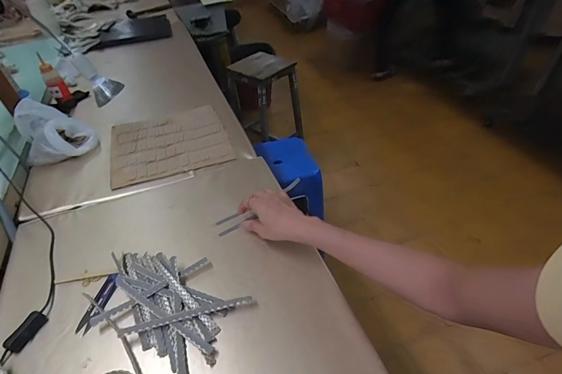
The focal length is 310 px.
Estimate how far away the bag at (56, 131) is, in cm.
78.3
